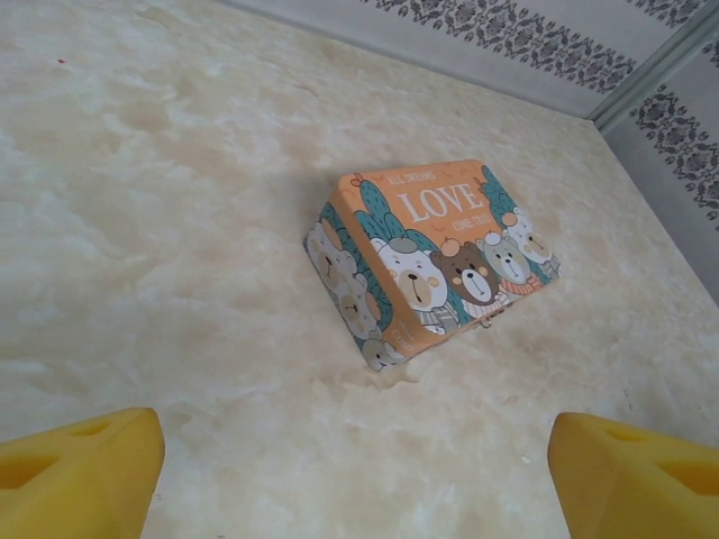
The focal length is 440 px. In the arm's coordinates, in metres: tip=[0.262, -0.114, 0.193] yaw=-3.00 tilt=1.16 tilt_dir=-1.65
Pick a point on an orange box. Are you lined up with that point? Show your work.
Orange box: pixel (433, 257)
Spot straight below the gripper: (194, 532)
Gap right in the image ≈ 0.110 m
Gap up in the image ≈ 0.163 m
Image right, in the arm's axes = (cos(yaw), sin(yaw)) = (cos(-3.00), sin(-3.00)) = (-0.990, -0.141)
Image up, in the arm's axes = (-sin(yaw), cos(yaw)) = (0.141, -0.990)
Move = gap right × image right + gap up × image up = 0.110 × (-0.990, -0.141) + 0.163 × (0.141, -0.990) = (-0.086, -0.177) m
New position = tip + move = (0.262, -0.114) + (-0.086, -0.177) = (0.176, -0.291) m
Distance to move = √((-0.086)² + (-0.177)²) = 0.197 m
Lined up (within 0.02 m)? 0.197 ≥ 0.02, so no
